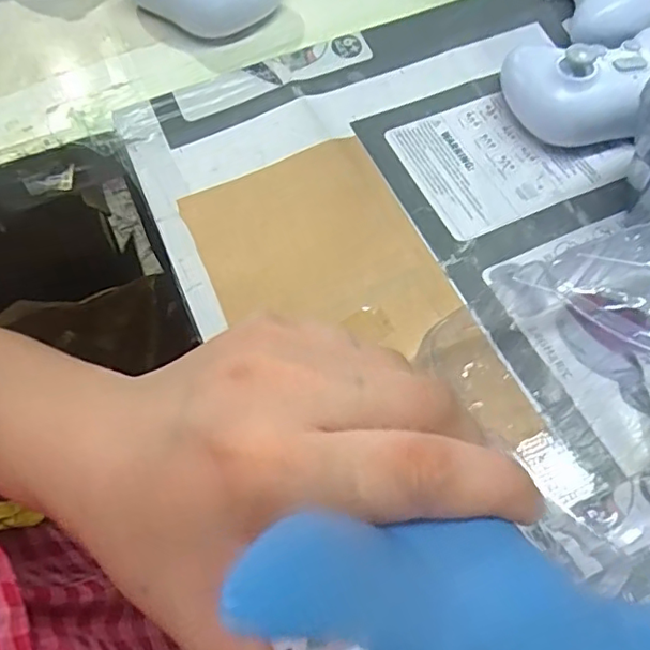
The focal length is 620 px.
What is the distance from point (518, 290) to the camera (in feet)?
1.032

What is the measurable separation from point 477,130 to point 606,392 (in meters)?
0.175

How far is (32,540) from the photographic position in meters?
0.291

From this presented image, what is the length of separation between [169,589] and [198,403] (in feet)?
0.145

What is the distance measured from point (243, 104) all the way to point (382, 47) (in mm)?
101

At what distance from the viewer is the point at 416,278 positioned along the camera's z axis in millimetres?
325

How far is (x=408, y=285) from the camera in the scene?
32.4 centimetres

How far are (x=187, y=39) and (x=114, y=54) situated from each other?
0.050 metres

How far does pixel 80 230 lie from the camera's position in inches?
46.53

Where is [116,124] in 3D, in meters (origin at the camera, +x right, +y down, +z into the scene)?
(-0.127, -0.122, 0.374)

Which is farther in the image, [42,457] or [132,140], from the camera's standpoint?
[132,140]

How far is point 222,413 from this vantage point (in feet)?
0.491

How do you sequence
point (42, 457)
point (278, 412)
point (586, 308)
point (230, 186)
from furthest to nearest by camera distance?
point (230, 186) → point (586, 308) → point (42, 457) → point (278, 412)

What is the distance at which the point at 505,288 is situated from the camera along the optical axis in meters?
0.316

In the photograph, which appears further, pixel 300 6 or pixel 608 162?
pixel 300 6

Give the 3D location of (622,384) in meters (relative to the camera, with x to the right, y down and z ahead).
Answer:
(0.138, 0.028, 0.291)

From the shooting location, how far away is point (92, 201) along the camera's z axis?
1116 millimetres

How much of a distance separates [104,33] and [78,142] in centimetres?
10.6

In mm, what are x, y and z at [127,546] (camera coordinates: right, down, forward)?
(-48, 54, 154)

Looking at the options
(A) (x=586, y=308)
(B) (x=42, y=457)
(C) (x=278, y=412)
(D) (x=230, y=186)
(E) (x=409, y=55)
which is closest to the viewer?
(C) (x=278, y=412)

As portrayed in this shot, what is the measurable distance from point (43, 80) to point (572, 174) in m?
0.335

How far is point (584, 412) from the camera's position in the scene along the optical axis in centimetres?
28.8

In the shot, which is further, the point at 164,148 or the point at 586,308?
the point at 164,148
